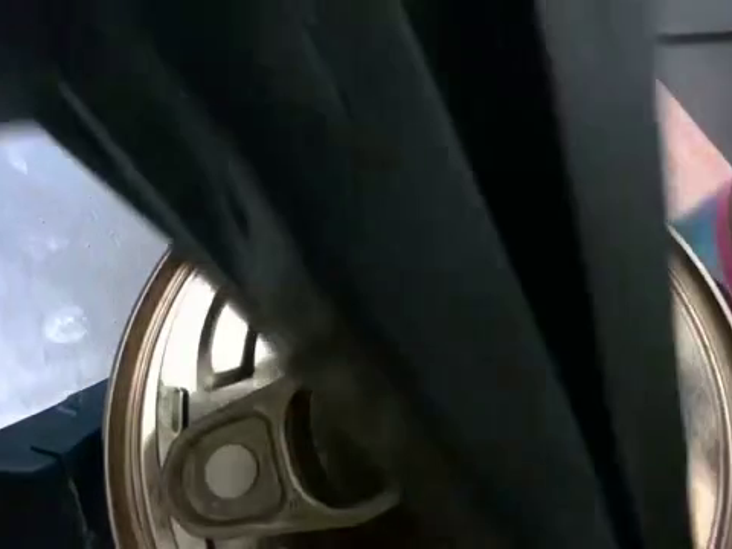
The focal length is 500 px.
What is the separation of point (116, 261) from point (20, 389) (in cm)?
7.2

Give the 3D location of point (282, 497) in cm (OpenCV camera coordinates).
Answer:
(-1.2, 3.2, 7.2)

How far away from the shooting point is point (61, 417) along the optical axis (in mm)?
67

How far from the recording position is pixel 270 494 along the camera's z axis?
0.073 meters

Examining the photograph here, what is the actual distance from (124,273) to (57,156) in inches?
3.26

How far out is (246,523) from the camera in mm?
72

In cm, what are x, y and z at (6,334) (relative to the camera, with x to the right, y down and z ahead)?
(-16.3, 2.7, 22.6)

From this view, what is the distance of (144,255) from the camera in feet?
0.854

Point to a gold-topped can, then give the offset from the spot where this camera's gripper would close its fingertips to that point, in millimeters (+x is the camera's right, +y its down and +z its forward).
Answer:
[232,471], offset (-32, 11, -35)

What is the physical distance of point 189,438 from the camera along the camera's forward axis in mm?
76

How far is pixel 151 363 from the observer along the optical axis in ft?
0.275

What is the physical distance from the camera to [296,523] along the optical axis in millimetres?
71

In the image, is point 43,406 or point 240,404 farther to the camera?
point 43,406

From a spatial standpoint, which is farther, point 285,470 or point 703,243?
point 703,243

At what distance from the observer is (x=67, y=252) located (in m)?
0.251

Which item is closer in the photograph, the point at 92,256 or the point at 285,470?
the point at 285,470

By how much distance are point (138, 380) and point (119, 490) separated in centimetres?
1.6
